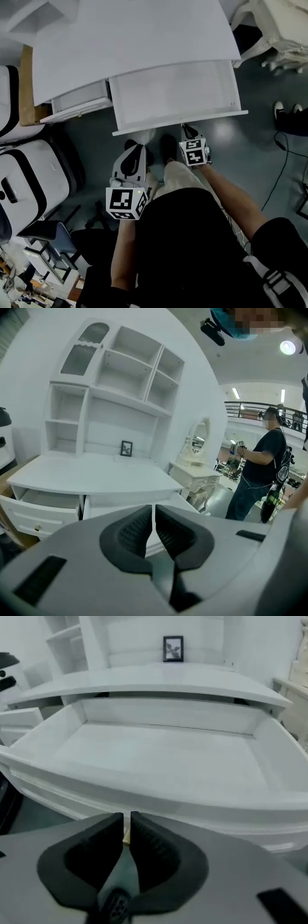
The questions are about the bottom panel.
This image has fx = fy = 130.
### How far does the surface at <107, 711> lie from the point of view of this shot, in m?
Roughly 0.378 m from the viewpoint.

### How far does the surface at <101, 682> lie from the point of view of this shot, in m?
Roughly 0.305 m from the viewpoint.

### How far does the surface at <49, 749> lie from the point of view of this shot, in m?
Roughly 0.290 m from the viewpoint.

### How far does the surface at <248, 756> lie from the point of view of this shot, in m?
Roughly 0.312 m from the viewpoint.

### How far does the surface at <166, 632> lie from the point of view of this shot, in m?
Roughly 0.548 m from the viewpoint.

